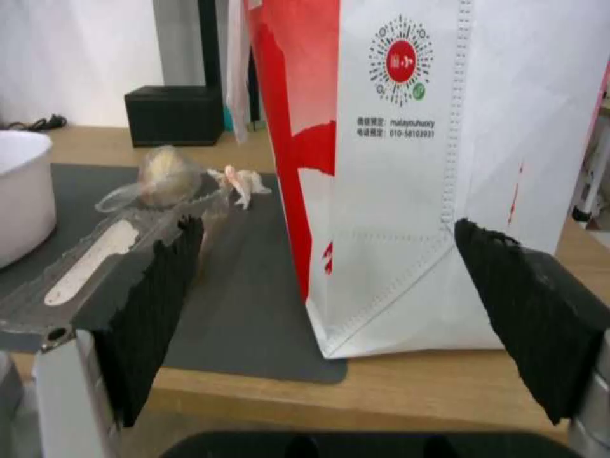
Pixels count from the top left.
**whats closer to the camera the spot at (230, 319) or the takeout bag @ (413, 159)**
The takeout bag @ (413, 159), I think.

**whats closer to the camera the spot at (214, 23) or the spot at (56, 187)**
The spot at (56, 187), I think.

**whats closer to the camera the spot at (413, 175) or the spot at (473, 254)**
The spot at (473, 254), I think.

